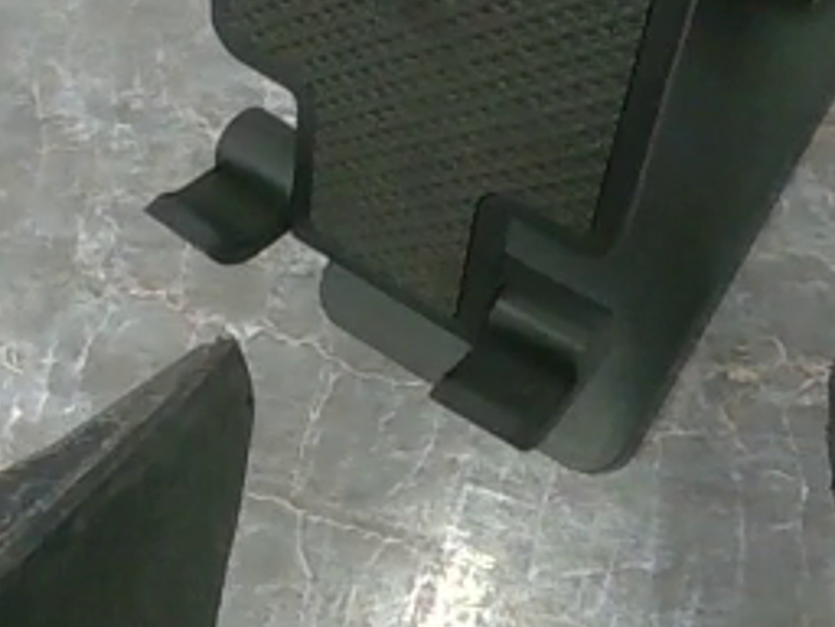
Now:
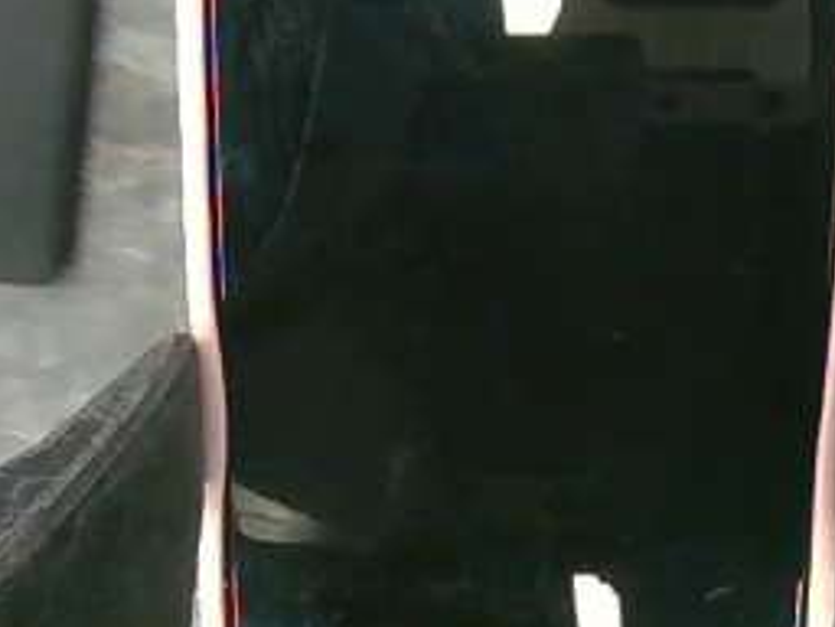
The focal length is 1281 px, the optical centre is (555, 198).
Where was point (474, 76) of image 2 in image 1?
out of view
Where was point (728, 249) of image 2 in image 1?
out of view
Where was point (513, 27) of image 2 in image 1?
out of view
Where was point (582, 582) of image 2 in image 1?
out of view
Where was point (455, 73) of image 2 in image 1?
out of view
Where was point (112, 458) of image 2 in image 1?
on the gripper
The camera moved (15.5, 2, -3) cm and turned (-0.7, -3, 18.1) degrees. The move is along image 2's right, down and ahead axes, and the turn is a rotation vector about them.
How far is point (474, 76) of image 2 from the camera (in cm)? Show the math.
Same point in image 1: out of view, so can't triangulate
Depth by eye ≈ 13.6 cm
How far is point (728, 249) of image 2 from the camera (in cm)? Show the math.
Same point in image 1: out of view, so can't triangulate
Depth by eye ≈ 13.8 cm
